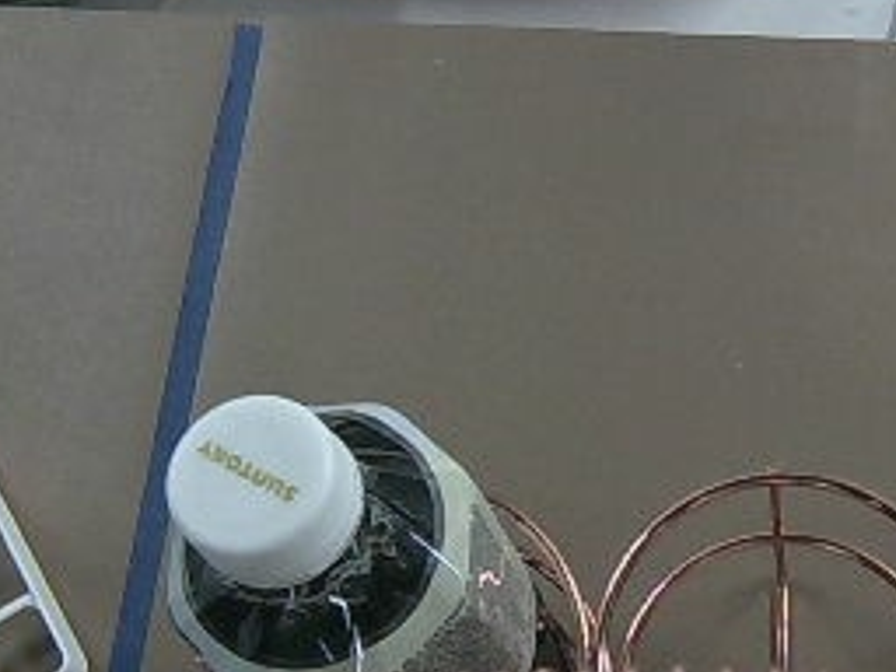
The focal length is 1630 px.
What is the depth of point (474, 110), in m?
0.543
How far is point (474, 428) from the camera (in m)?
0.505
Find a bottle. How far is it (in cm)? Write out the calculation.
Pixel: (341, 558)
Edges: (170, 603), (483, 500)
Span in pixels = √((483 − 170)² + (603 − 500)²) = 330 px
Real span ≈ 6.0 cm
Distance from the camera = focal length × real span ÷ span in pixels = 1630 × 6.0 ÷ 330 = 29.6 cm
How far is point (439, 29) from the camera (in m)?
0.554
